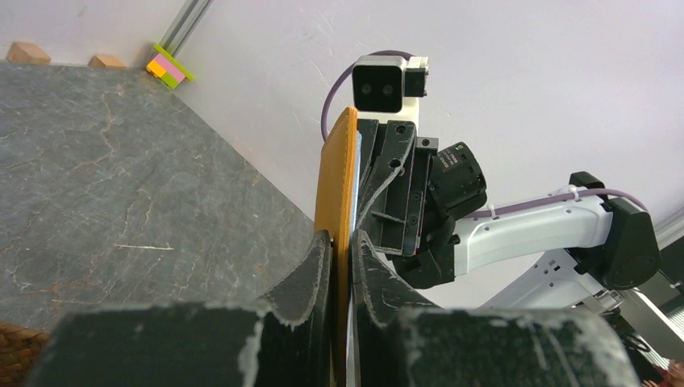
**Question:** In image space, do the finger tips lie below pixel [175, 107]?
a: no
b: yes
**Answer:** b

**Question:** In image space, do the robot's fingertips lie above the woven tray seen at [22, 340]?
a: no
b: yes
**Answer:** b

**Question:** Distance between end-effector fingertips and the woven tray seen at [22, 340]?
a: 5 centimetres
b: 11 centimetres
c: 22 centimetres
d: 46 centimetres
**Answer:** c

